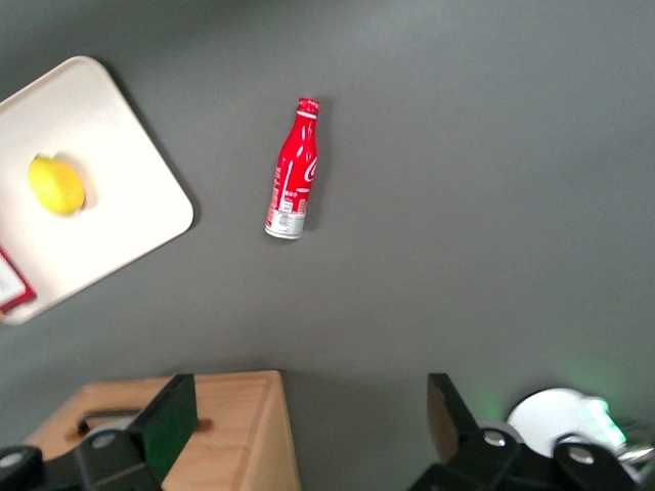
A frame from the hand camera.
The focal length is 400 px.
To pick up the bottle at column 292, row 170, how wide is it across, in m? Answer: 0.050 m.
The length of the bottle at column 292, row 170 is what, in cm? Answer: 18.4 cm.
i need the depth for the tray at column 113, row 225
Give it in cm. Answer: 57.5 cm.
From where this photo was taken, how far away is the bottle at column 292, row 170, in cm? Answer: 49.8 cm.
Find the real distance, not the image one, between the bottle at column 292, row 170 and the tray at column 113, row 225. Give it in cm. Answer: 28.9 cm.
